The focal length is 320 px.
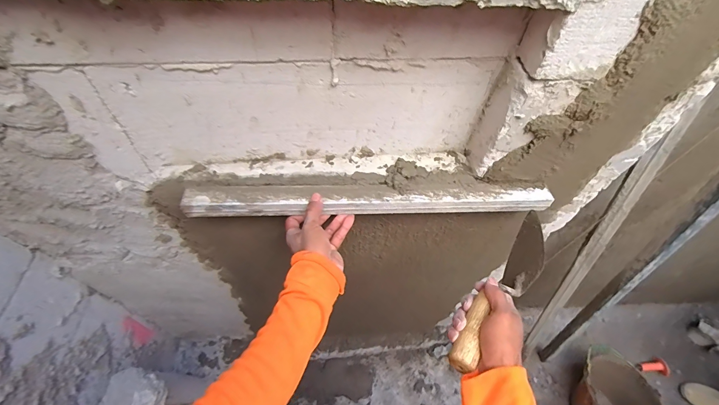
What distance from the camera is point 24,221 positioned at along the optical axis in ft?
1.857

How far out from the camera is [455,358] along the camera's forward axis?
1.283 feet

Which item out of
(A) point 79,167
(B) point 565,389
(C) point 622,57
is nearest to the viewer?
(C) point 622,57

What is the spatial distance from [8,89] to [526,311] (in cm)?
178.4

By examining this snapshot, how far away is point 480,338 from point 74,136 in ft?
1.972

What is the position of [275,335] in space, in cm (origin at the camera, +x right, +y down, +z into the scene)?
(-10.4, 16.4, 40.1)

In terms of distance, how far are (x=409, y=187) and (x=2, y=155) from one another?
588 millimetres

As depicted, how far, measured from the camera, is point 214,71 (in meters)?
0.404

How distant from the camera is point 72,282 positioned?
2.419 feet

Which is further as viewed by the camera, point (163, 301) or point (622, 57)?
point (163, 301)

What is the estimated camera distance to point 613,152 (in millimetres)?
519

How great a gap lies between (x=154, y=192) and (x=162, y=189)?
0.064 feet

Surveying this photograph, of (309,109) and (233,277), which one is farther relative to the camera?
(233,277)

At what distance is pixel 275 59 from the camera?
0.398 meters

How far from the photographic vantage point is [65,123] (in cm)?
42.4

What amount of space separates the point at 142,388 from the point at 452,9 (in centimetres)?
102.7

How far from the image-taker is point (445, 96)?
48.3 cm

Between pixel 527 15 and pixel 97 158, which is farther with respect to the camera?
pixel 97 158

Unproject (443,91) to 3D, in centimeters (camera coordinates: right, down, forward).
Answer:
(12.3, -16.3, 47.5)

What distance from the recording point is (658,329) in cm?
153.7

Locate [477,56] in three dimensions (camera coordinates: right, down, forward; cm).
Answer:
(15.9, -19.6, 43.5)

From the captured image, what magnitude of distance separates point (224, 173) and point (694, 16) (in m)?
0.620

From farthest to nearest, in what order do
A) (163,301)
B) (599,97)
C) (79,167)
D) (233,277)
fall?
(163,301) > (233,277) > (79,167) > (599,97)
